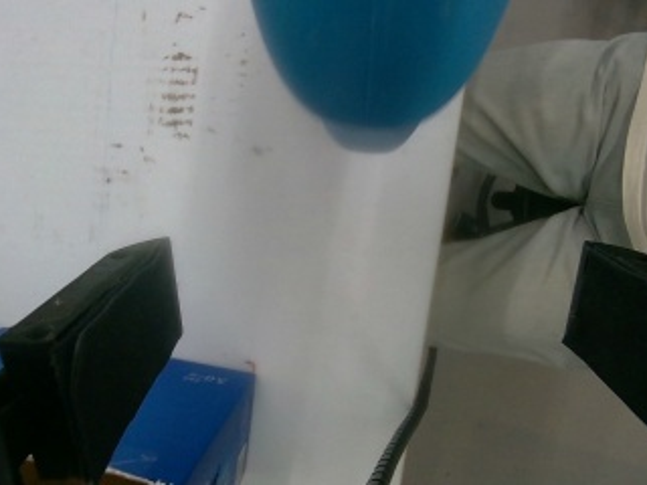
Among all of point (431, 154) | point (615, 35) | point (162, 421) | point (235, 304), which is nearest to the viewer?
point (162, 421)

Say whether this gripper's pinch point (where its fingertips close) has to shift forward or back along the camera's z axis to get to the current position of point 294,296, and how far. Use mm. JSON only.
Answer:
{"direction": "forward", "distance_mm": 269}

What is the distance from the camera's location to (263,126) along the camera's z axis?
37.5 centimetres

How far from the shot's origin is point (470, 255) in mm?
525

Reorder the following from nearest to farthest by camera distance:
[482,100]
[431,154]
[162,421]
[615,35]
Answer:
1. [162,421]
2. [431,154]
3. [482,100]
4. [615,35]

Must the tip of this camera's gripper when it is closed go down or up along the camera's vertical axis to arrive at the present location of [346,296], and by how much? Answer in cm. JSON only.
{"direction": "down", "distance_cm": 3.9}

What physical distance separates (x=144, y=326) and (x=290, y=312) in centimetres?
30.3

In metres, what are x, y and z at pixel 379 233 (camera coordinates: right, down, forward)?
(0.047, -0.008, 0.372)

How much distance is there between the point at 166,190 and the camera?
1.267ft

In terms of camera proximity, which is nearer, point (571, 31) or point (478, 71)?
point (478, 71)

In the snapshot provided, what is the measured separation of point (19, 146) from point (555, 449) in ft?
3.92

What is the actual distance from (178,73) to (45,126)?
13.1cm

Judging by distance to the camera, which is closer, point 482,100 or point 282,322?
point 282,322

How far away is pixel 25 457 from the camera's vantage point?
0.204 feet

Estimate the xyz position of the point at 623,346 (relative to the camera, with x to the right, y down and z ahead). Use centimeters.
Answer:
(5.6, 1.9, 8.0)

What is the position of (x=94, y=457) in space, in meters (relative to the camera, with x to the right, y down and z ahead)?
(-0.036, 0.034, 0.069)

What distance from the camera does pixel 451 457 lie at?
3.473 ft

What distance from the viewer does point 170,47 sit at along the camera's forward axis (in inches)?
14.83

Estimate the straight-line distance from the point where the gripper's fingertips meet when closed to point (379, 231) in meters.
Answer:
0.26

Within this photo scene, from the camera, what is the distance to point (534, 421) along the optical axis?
3.380ft

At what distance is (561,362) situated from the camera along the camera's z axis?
52.5 centimetres

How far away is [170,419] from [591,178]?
0.49 meters

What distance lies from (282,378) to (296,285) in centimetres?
8.5

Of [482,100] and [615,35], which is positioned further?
[615,35]

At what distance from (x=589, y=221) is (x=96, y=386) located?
0.56 metres

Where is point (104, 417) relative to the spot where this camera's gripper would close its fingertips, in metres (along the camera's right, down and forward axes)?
(-0.047, 0.021, -0.042)

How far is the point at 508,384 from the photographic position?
1.03 metres
